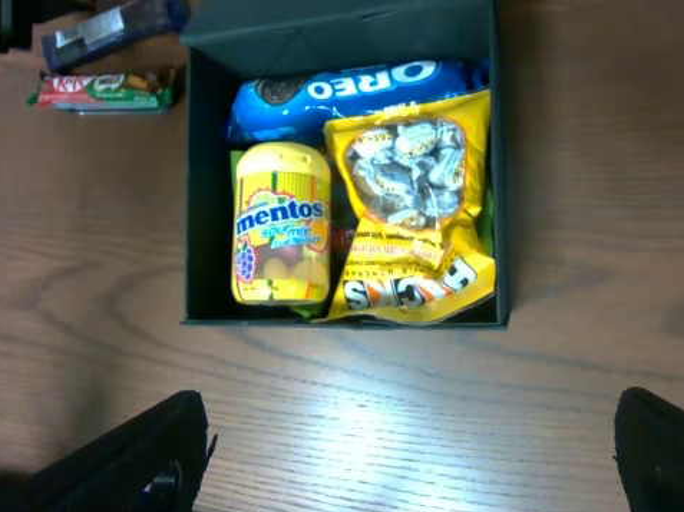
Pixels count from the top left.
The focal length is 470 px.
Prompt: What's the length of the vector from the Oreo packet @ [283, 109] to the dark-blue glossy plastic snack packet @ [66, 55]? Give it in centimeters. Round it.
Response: 23 cm

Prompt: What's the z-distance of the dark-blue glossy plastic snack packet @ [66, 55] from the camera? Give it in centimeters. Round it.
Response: 39 cm

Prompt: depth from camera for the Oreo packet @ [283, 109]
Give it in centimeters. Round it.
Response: 32 cm

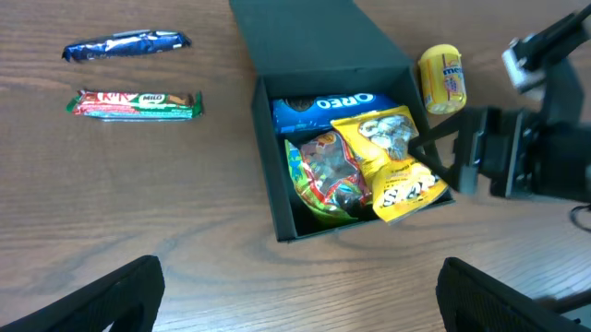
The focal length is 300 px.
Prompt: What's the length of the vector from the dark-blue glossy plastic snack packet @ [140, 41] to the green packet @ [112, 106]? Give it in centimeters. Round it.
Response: 9 cm

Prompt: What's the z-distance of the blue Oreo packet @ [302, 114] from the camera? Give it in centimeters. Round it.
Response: 36 cm

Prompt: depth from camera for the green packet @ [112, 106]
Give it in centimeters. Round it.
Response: 33 cm

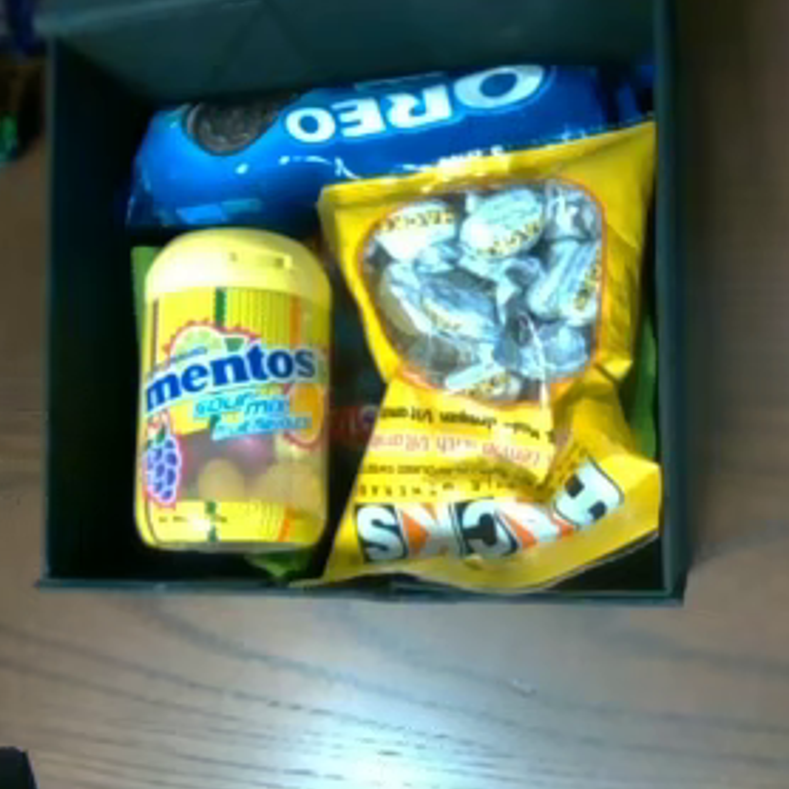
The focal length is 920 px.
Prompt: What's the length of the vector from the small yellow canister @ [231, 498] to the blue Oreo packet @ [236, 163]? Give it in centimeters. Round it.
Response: 13 cm

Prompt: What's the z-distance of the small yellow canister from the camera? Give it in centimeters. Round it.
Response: 25 cm

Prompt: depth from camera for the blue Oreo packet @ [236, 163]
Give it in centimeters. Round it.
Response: 32 cm

